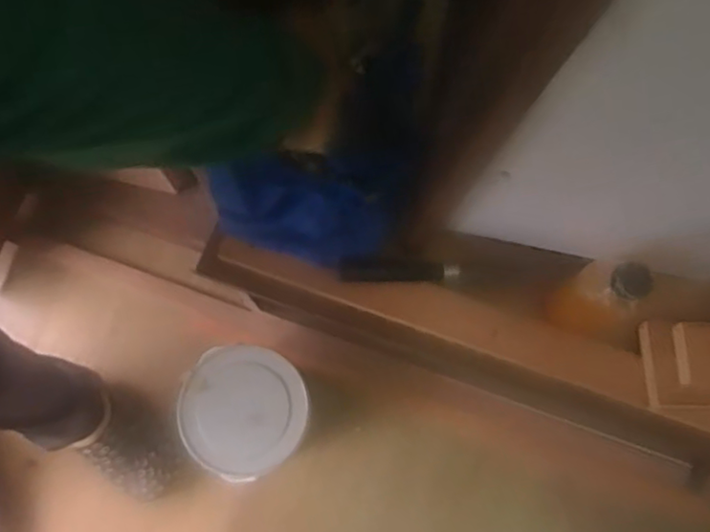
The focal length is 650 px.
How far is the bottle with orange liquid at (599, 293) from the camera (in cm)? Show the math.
Endpoints: (561, 328), (642, 263)
Actual span ≈ 9.4 cm
Span in pixels = √((642 - 561)² + (328 - 263)²) = 104 px
Distance = focal length × actual span / span in pixels = 650 × 9.4 / 104 = 58.8 cm
